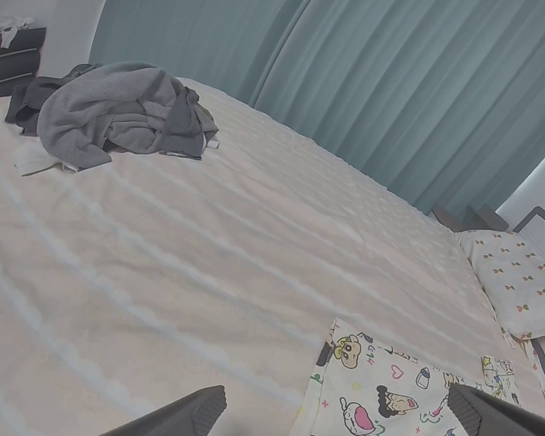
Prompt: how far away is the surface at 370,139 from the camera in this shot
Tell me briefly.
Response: Looks like 131.2 cm.

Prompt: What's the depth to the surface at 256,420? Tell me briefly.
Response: Roughly 17.0 cm from the viewpoint.

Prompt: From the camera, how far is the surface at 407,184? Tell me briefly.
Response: It's 133.7 cm away.

